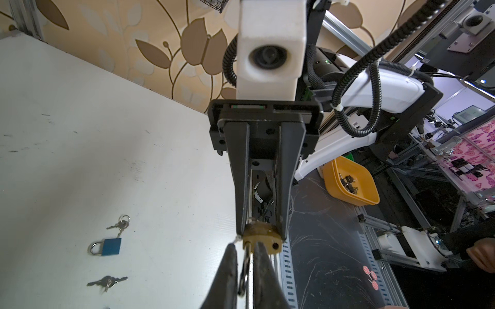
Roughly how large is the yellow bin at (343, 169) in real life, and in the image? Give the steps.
Physical size ≈ 25.6 cm
Opposite edges: (322, 169), (378, 195)
Size in the image = √((378 − 322)² + (195 − 169)²) = 62 px
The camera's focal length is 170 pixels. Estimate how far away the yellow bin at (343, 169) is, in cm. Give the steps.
Depth = focal length × physical size ÷ size in the image = 170 × 25.6 ÷ 62 = 70.2 cm
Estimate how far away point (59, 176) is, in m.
0.33
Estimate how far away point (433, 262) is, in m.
0.68
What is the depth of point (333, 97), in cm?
16.7
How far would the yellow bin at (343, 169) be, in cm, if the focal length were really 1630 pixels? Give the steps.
Depth = focal length × physical size ÷ size in the image = 1630 × 25.6 ÷ 62 = 673.0 cm
